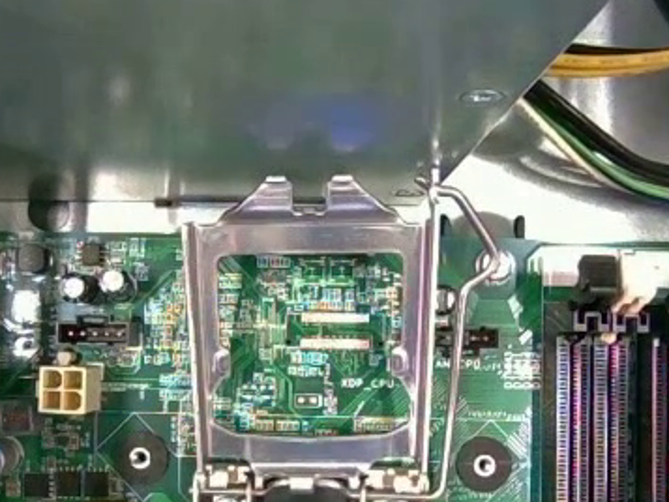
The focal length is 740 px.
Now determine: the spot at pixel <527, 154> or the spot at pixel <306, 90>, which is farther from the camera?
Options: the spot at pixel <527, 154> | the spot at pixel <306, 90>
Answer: the spot at pixel <527, 154>
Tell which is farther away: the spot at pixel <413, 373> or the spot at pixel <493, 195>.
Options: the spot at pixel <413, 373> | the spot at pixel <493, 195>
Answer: the spot at pixel <493, 195>
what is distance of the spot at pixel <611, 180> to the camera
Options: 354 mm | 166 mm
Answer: 166 mm
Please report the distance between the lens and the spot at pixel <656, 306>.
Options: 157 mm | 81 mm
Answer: 157 mm
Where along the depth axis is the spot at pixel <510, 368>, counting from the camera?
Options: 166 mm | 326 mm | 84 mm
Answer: 166 mm
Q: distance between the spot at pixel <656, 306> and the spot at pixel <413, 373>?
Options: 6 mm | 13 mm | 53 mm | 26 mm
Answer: 53 mm
